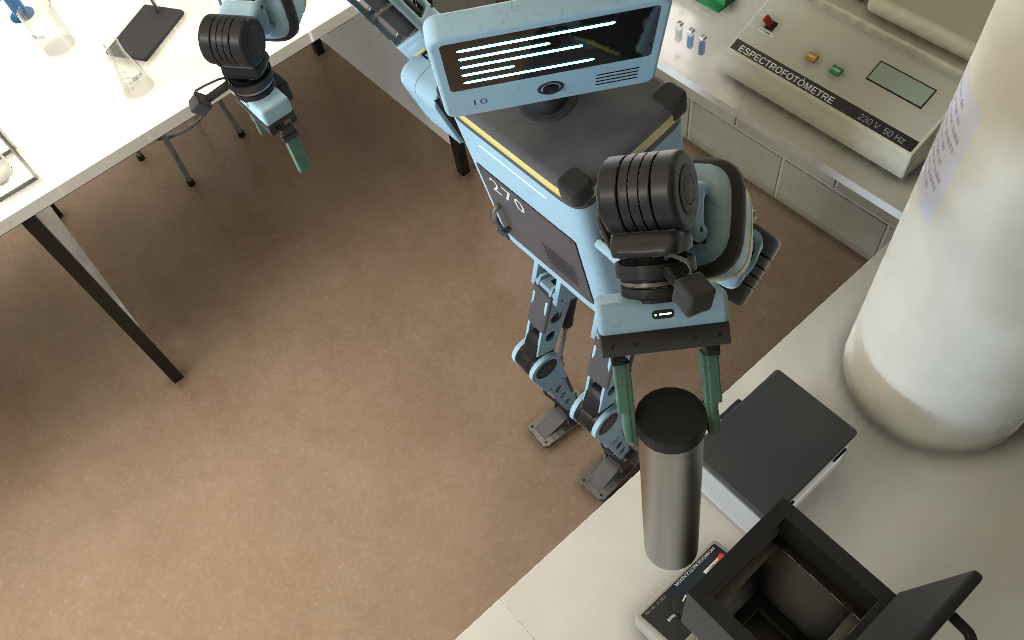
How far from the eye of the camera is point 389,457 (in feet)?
8.352

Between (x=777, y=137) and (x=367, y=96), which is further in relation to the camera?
(x=367, y=96)

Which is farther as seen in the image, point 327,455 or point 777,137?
point 327,455

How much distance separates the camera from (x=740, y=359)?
101.94 inches

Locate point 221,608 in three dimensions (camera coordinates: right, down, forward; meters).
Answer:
(-0.814, 0.808, 2.357)

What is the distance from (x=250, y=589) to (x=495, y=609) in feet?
4.327

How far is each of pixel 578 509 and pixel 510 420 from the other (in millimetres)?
349

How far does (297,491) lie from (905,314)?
6.127 ft

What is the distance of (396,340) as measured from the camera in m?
2.767

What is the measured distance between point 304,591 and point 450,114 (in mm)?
1624

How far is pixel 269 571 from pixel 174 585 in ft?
0.912

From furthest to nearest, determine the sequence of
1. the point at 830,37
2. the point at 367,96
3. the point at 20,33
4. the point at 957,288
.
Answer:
the point at 367,96 > the point at 20,33 > the point at 830,37 > the point at 957,288

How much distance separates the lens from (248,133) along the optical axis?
3373mm

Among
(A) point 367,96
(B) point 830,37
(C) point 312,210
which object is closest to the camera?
(B) point 830,37

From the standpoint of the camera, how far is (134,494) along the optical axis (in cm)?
257.5

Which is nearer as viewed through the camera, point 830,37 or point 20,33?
point 830,37

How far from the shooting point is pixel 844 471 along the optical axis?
1.366 metres

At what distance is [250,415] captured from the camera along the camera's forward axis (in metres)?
2.678

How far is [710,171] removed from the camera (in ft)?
2.526

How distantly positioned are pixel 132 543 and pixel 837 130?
221.2cm

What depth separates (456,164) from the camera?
309.3cm

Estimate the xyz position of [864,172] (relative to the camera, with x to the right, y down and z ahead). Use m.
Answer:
(0.707, -0.296, 1.686)

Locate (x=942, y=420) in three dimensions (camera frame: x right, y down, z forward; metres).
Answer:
(0.657, 0.153, 1.283)
